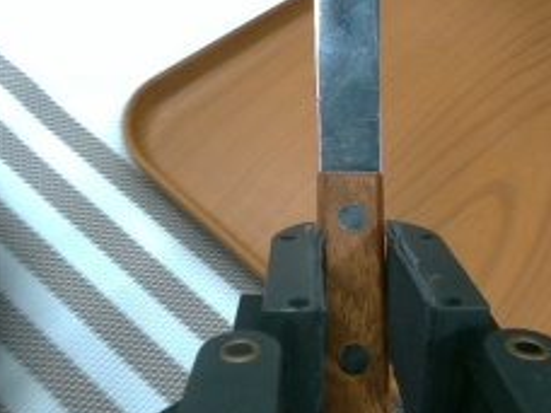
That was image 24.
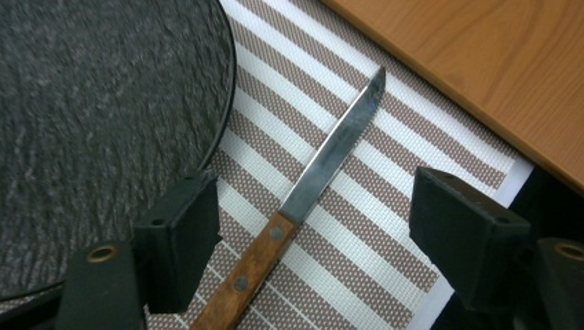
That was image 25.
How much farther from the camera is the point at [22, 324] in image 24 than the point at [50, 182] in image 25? 1.3 inches
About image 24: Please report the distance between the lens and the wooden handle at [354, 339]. 3.6 inches
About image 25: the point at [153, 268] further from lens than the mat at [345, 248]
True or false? false
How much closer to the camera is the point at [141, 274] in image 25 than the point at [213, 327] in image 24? 5.0 inches
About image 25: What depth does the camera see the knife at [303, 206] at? 6.3 inches
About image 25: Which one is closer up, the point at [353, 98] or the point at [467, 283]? the point at [467, 283]
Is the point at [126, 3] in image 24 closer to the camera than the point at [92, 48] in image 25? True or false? false
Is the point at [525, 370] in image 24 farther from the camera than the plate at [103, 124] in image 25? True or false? false
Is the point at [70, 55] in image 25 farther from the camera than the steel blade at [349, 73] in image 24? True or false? true
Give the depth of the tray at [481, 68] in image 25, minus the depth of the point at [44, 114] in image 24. -2.0 inches
